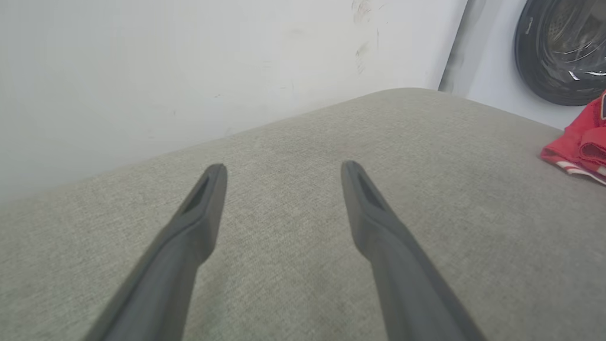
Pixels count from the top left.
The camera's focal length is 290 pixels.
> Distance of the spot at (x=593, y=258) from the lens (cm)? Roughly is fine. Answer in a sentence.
The spot at (x=593, y=258) sits about 18 cm away.
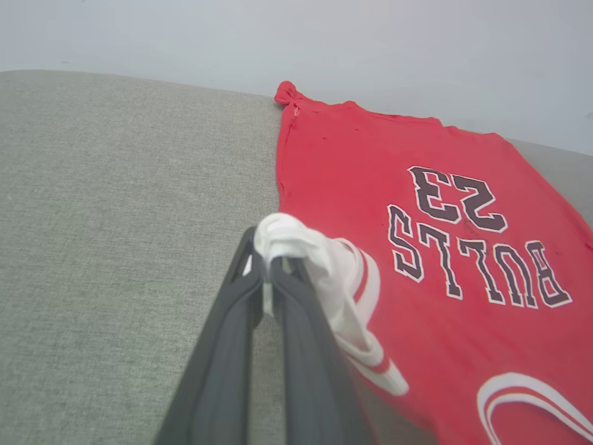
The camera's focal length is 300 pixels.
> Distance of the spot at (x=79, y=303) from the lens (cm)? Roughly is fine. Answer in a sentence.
The spot at (x=79, y=303) sits about 17 cm away.
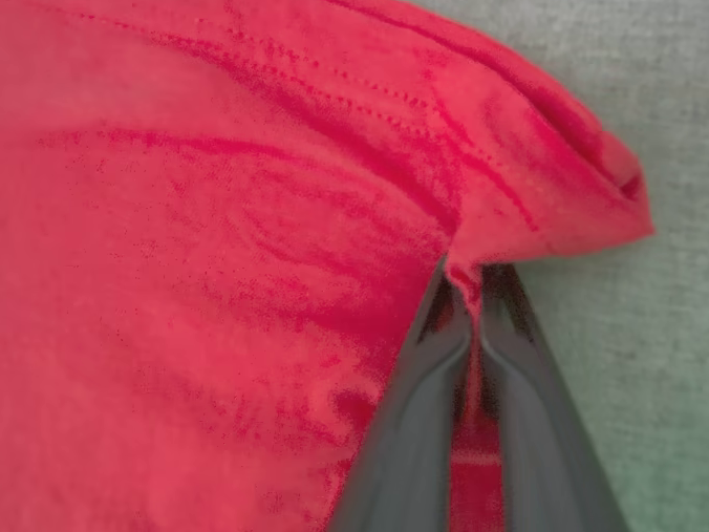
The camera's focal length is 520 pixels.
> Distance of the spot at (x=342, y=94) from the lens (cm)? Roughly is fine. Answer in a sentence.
The spot at (x=342, y=94) sits about 11 cm away.
